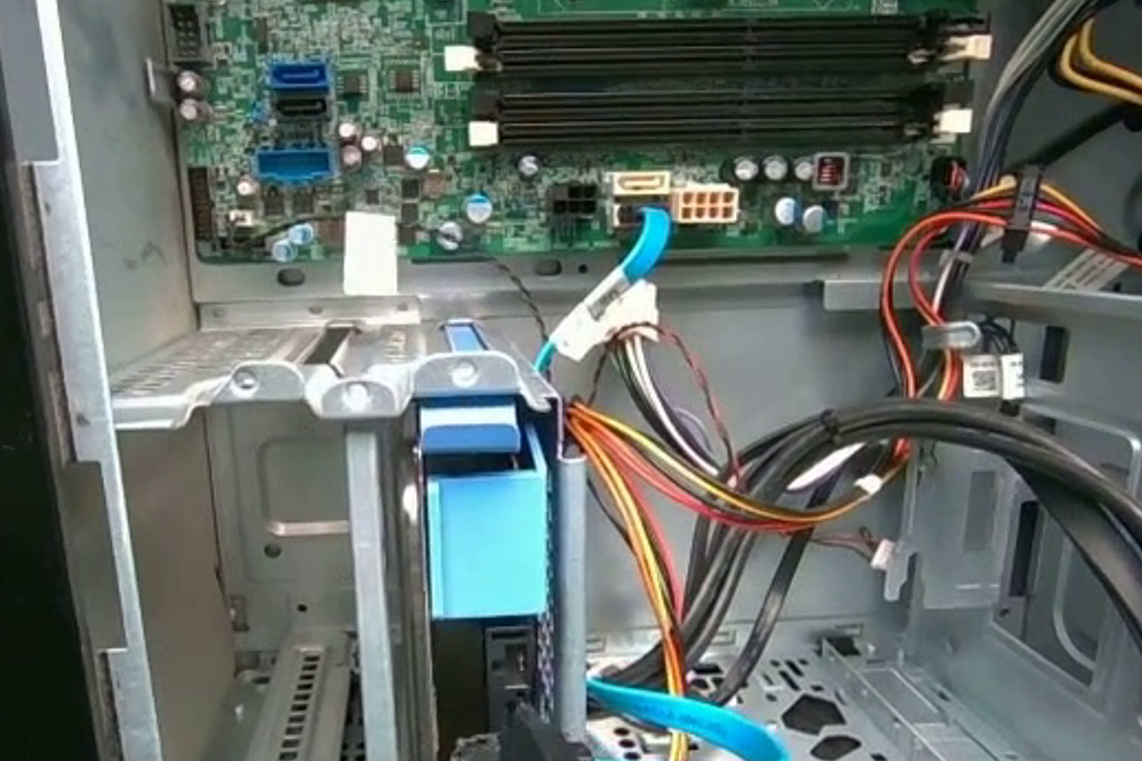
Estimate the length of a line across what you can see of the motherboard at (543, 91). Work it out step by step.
Physical size ≈ 24.1 cm
Endpoints: (175, 91), (968, 91)
Size in the image = 968 - 175 = 793 px
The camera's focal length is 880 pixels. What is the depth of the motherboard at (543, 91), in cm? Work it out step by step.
Distance from the camera = focal length × physical size / size in the image = 880 × 24.1 / 793 = 26.7 cm
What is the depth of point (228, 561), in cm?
32.0
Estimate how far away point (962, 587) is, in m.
0.28
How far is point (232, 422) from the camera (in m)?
0.31
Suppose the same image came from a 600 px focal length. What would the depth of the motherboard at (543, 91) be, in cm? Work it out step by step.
Distance from the camera = focal length × physical size / size in the image = 600 × 24.1 / 793 = 18.2 cm
